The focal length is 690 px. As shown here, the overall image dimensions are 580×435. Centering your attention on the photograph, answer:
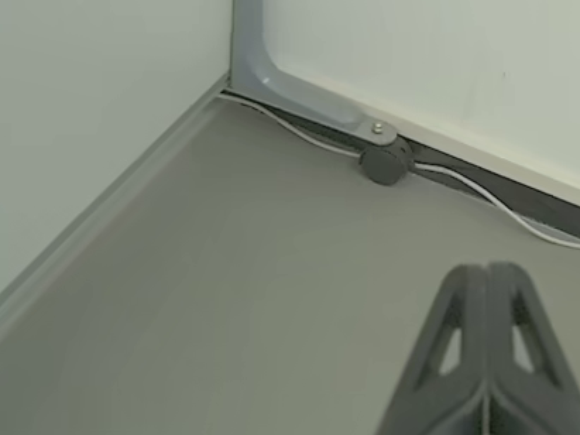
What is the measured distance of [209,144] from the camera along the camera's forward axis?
760 mm

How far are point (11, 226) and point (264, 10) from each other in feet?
1.123

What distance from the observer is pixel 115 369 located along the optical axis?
1.855 feet

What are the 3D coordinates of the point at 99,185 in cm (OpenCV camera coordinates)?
(-14.4, -2.4, 58.8)

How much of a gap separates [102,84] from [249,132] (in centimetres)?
25.6

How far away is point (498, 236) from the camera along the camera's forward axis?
2.338 feet

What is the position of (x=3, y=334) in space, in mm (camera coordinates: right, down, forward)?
(-211, 89, 578)

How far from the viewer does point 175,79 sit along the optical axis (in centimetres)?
64.7

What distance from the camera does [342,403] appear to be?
55.7cm

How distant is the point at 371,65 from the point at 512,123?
158 millimetres

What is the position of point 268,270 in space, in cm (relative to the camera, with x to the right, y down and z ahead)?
(-1.7, 4.9, 64.8)

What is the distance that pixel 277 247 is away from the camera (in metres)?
0.669

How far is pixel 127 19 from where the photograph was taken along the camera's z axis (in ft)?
1.790

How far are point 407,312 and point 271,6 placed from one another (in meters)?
0.338

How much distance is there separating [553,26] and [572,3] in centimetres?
2.7

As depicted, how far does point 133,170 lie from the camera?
2.068ft

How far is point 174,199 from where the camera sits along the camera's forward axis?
0.700 metres

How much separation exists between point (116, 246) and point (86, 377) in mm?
132
